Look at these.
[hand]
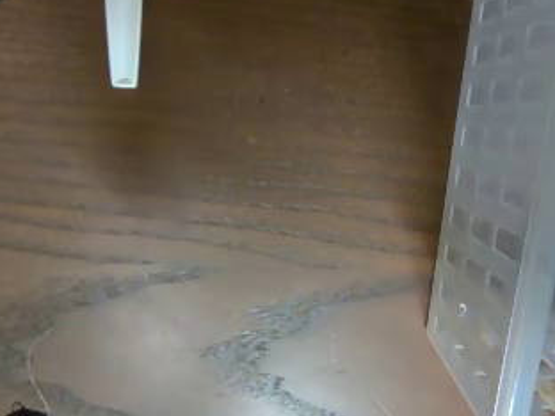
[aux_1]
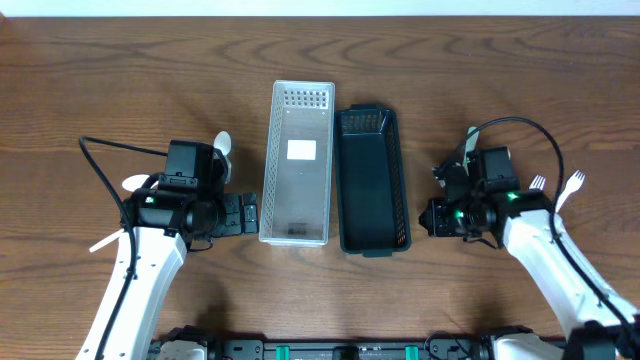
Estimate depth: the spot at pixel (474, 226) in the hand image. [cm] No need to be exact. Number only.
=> 17
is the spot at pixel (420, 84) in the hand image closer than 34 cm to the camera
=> yes
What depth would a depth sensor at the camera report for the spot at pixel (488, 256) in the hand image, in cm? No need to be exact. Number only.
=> 15
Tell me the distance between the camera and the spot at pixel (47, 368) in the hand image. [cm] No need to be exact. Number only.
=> 21
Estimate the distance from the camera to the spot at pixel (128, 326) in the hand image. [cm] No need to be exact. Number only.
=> 21
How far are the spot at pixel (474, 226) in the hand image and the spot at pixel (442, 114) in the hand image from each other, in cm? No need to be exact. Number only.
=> 5
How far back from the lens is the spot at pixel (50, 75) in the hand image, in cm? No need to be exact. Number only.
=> 19
